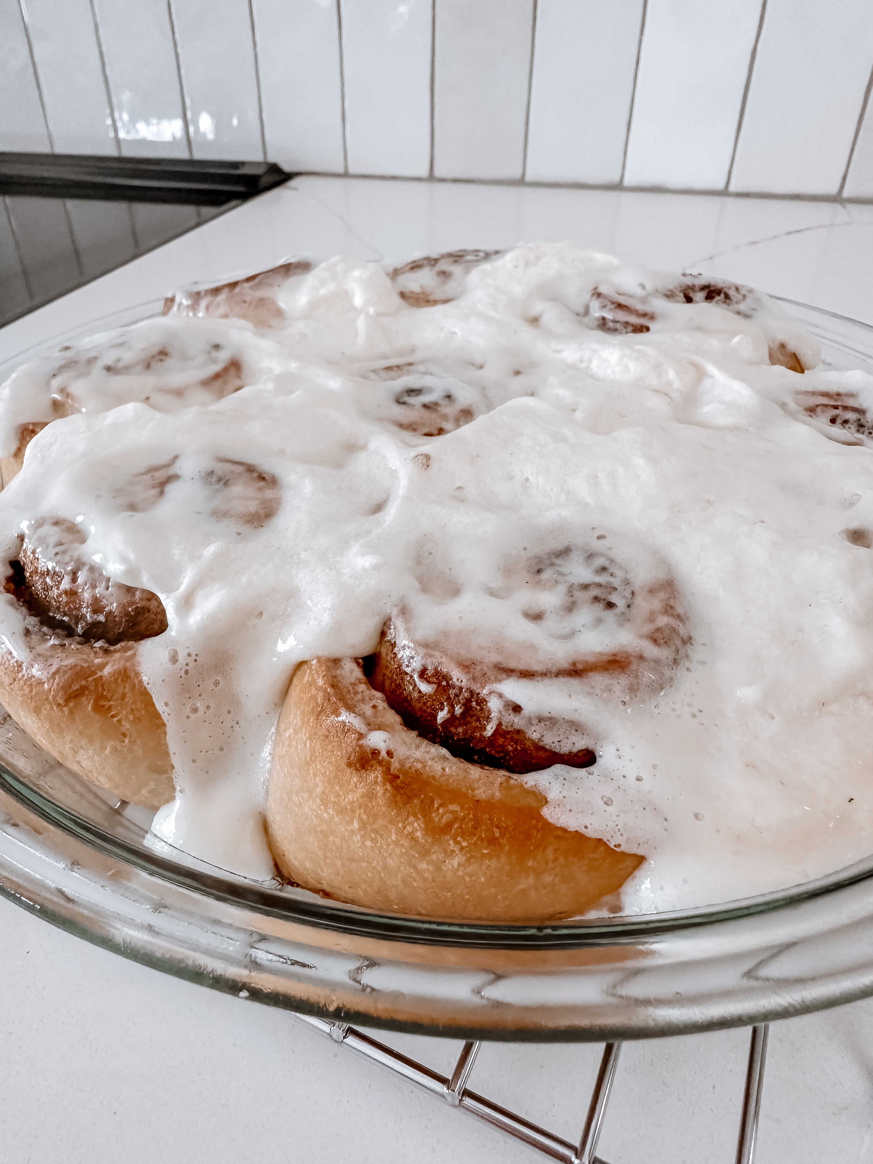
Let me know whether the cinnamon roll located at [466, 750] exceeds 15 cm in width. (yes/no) no
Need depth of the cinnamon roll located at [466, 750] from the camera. around 21.5 cm
